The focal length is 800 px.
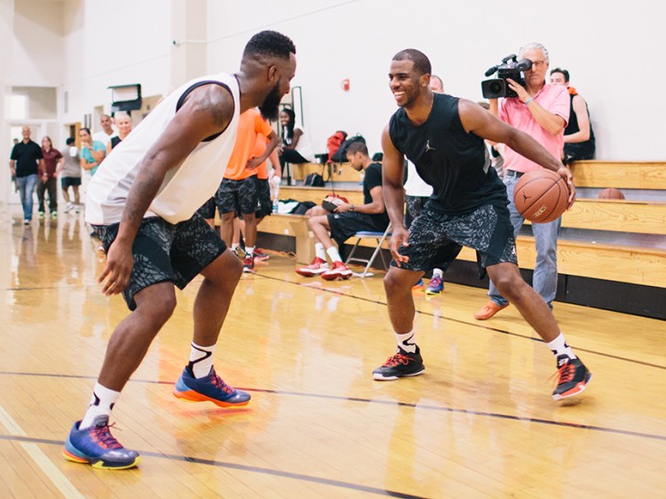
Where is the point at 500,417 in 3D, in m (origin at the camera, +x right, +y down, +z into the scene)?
(0.72, 0.72, 3.43)

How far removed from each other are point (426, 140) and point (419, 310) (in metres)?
2.52

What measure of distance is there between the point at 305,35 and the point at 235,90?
9.10 meters

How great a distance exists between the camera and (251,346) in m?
4.77

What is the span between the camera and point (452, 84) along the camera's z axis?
904cm

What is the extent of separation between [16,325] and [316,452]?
10.0ft

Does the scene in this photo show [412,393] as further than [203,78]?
Yes

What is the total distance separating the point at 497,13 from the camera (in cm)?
843

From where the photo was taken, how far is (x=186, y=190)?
2.90 m

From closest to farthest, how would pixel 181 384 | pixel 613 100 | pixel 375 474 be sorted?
1. pixel 375 474
2. pixel 181 384
3. pixel 613 100

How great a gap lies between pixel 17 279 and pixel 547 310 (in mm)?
5393

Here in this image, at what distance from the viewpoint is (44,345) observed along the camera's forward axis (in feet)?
15.3

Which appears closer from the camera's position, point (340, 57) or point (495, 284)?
point (495, 284)

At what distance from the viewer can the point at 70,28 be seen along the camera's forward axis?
71.5 feet

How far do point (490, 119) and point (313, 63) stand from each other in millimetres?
8119

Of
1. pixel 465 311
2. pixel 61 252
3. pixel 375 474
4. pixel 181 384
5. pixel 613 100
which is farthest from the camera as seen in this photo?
pixel 61 252

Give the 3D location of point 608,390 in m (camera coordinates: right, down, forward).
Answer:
(1.35, 0.69, 3.93)

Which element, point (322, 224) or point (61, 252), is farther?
point (61, 252)

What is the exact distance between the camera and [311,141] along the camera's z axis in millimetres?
11647

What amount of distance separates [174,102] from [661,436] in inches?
90.7

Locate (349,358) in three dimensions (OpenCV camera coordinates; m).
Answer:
(0.09, 0.62, 4.50)

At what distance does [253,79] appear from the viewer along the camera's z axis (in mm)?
3006

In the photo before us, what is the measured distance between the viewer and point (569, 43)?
302 inches
